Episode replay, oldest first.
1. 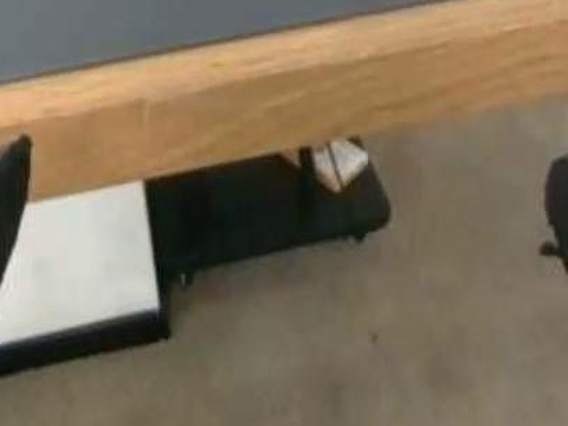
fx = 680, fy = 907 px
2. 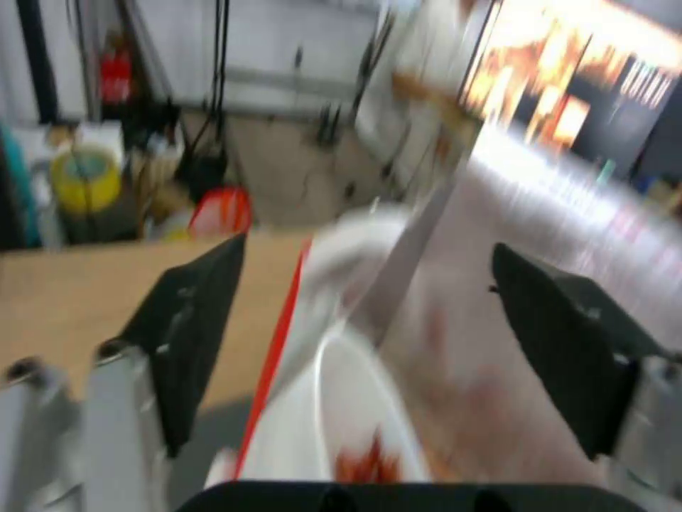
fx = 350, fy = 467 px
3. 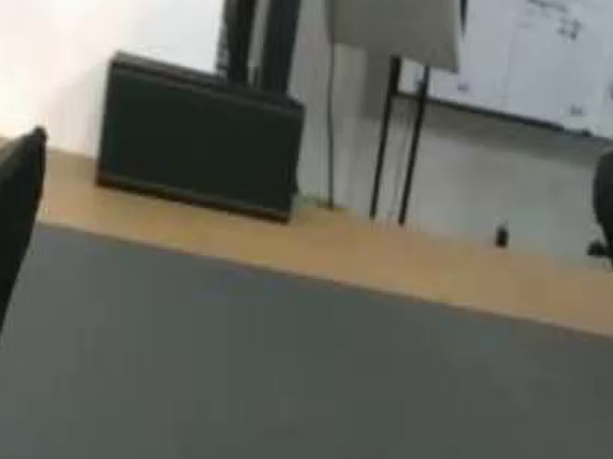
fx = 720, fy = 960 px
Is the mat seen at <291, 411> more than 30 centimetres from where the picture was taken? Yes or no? yes
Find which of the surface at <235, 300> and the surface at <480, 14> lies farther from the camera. surface at <480, 14>
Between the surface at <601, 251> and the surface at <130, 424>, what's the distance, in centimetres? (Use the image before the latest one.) 35.8
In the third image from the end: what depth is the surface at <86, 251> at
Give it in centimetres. 108.6
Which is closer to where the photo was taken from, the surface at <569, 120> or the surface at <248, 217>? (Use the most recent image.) surface at <248, 217>
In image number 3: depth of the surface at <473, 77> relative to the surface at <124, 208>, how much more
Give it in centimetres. 255.8
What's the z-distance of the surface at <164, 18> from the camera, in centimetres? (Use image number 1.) 21.8
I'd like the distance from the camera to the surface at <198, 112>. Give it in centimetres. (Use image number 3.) 71.0
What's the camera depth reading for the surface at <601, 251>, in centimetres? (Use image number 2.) 30.2
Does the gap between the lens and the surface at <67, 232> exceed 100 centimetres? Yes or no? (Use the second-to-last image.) no
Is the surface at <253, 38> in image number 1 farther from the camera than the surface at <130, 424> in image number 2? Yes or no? yes
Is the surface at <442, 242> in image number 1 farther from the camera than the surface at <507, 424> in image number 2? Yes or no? yes
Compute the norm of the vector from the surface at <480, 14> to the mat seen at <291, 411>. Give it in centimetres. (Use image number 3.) 298.7
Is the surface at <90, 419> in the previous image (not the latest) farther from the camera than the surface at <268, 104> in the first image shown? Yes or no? no
